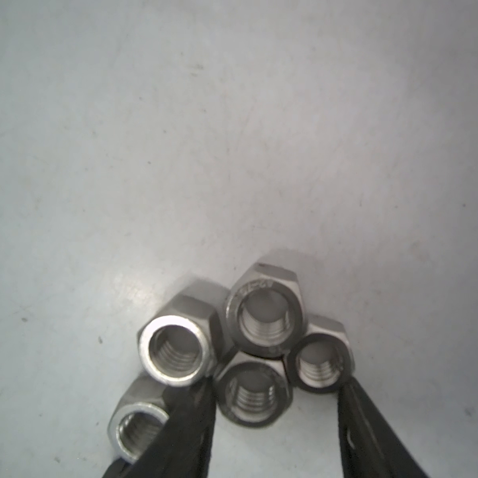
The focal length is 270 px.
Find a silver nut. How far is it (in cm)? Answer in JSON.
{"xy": [251, 397], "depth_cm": 8.9}
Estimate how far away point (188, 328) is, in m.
0.080
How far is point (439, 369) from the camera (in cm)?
9.2
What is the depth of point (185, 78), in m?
0.080
